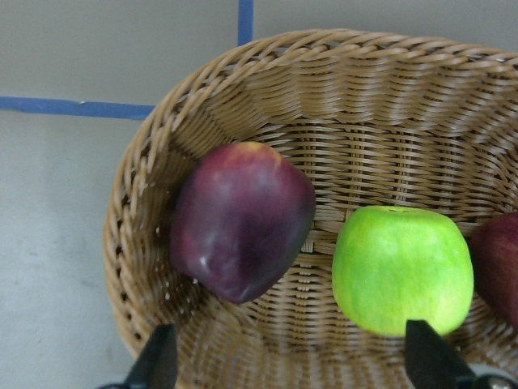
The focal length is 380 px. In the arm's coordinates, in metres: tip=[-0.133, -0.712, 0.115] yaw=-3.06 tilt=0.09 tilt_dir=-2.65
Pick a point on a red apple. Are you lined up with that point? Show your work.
Red apple: pixel (494, 243)
Spot straight below the gripper: (273, 286)
Offset right in the picture ≈ 0.145 m
Offset up in the picture ≈ 0.017 m
Picture right, in the arm's axes = (cos(yaw), sin(yaw)) = (cos(-3.06), sin(-3.06)) = (-0.997, -0.082)
Picture up, in the arm's axes = (-sin(yaw), cos(yaw)) = (0.082, -0.997)
Move = offset right × picture right + offset up × picture up = 0.145 × (-0.997, -0.082) + 0.017 × (0.082, -0.997) = (-0.143, -0.029) m
Target = tip + move = (-0.133, -0.712) + (-0.143, -0.029) = (-0.276, -0.741) m
Distance to move = √((-0.143)² + (-0.029)²) = 0.146 m
Lined up (within 0.02 m)? 0.146 ≥ 0.02, so no
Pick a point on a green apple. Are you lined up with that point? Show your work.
Green apple: pixel (401, 262)
Spot straight below the gripper: (273, 286)
Offset right in the picture ≈ 0.068 m
Offset up in the picture ≈ 0.015 m
Picture right, in the arm's axes = (cos(yaw), sin(yaw)) = (cos(-3.06), sin(-3.06)) = (-0.997, -0.082)
Picture up, in the arm's axes = (-sin(yaw), cos(yaw)) = (0.082, -0.997)
Move = offset right × picture right + offset up × picture up = 0.068 × (-0.997, -0.082) + 0.015 × (0.082, -0.997) = (-0.067, -0.021) m
Target = tip + move = (-0.133, -0.712) + (-0.067, -0.021) = (-0.200, -0.733) m
Distance to move = √((-0.067)² + (-0.021)²) = 0.070 m
Lined up (within 0.02 m)? 0.070 ≥ 0.02, so no
